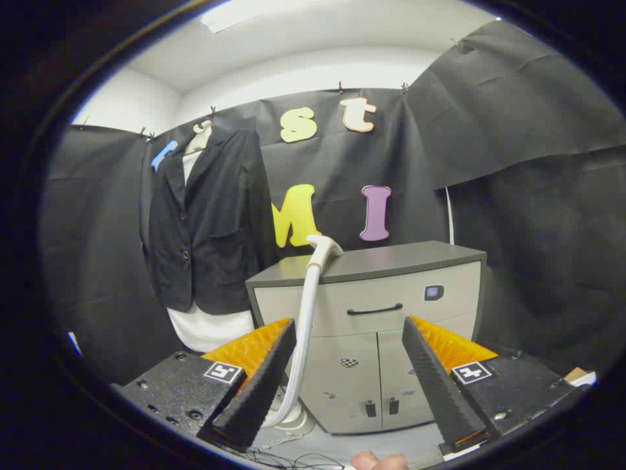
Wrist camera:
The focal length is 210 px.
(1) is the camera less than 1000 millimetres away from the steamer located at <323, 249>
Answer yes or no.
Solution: yes
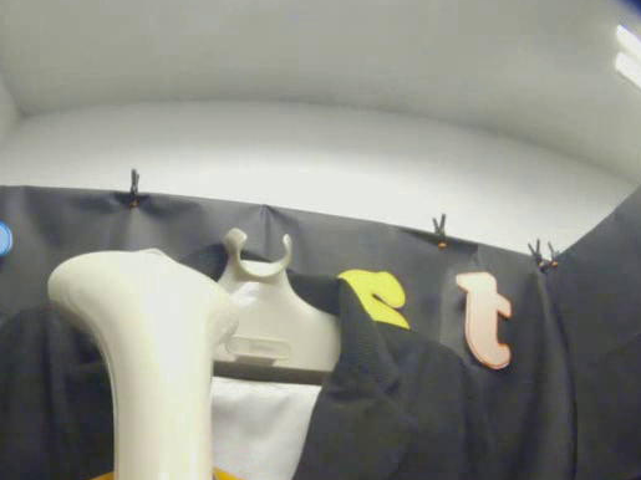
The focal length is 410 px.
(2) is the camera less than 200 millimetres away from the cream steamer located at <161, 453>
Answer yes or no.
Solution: yes
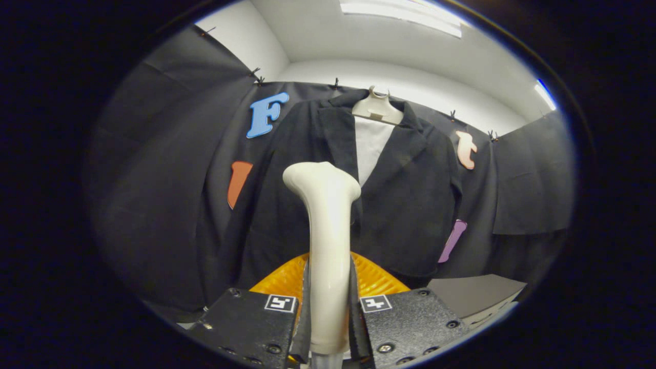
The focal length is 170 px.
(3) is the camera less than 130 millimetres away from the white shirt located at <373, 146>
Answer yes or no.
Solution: no
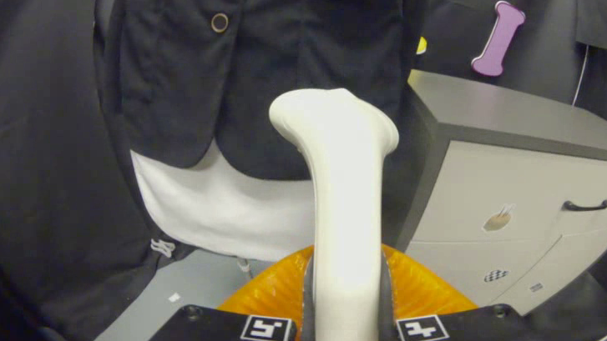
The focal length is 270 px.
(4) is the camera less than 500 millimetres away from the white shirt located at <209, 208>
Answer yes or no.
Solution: yes
